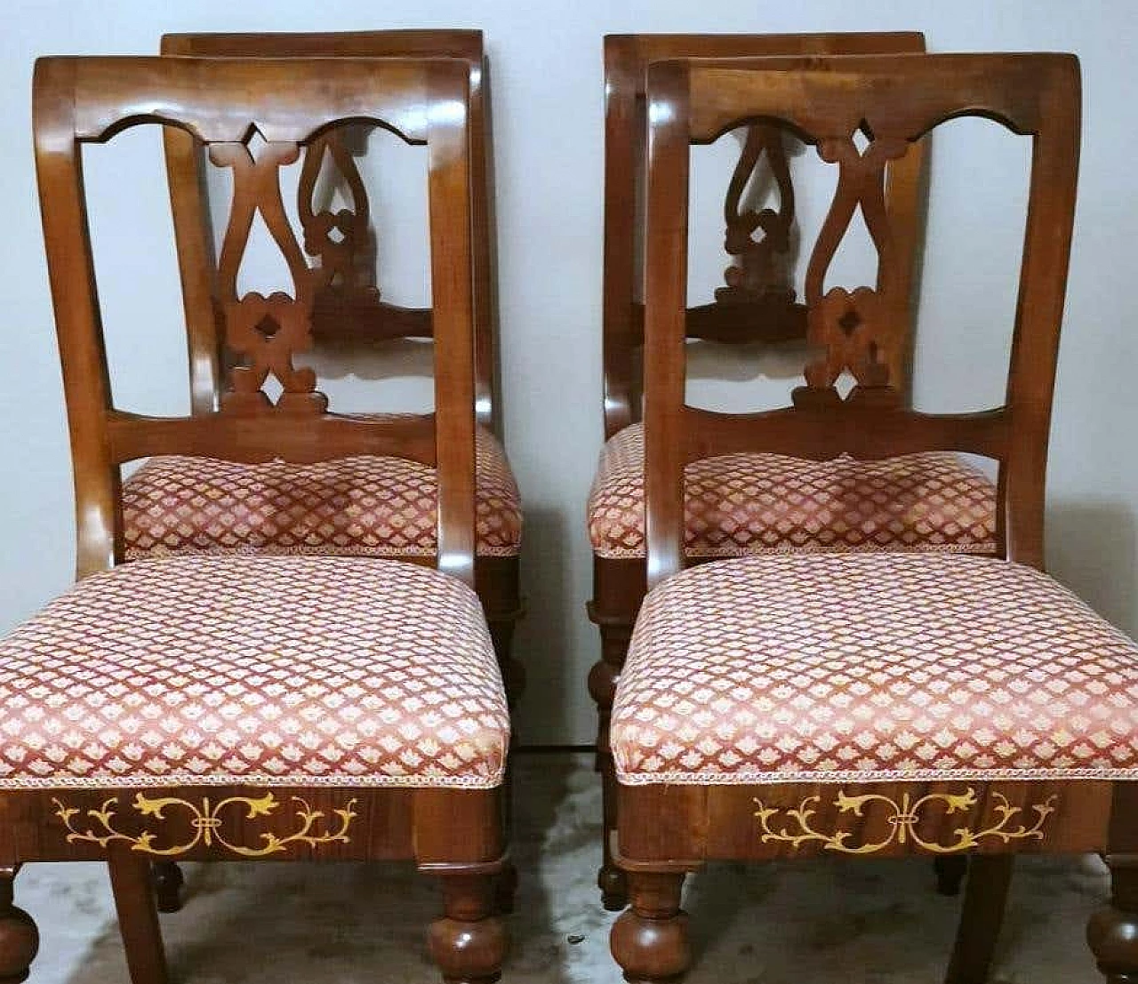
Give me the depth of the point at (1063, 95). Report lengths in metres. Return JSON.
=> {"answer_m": 1.96}
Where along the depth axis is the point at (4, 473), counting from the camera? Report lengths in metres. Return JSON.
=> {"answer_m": 2.67}
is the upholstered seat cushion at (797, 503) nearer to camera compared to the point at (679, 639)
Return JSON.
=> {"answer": false}
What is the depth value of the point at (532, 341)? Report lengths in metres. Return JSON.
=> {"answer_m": 2.61}
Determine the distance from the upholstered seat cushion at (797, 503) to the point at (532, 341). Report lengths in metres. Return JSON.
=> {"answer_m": 0.55}
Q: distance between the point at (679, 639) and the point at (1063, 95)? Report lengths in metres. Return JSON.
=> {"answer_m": 0.63}
